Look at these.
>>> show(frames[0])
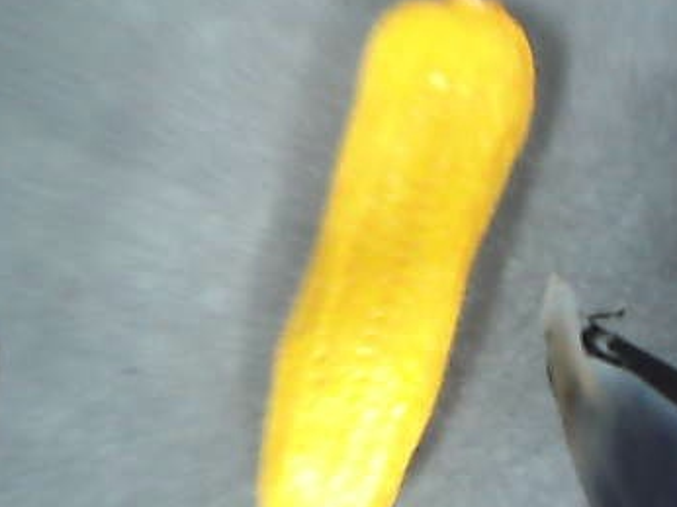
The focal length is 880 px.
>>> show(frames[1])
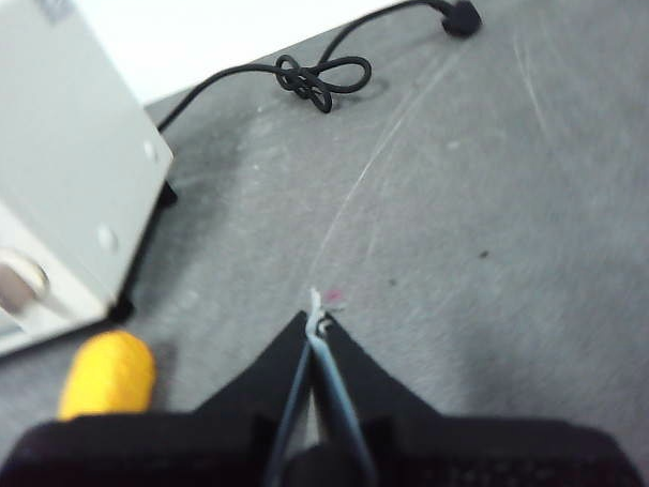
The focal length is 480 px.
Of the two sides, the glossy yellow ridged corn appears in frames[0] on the right.
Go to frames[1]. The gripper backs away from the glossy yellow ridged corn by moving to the right.
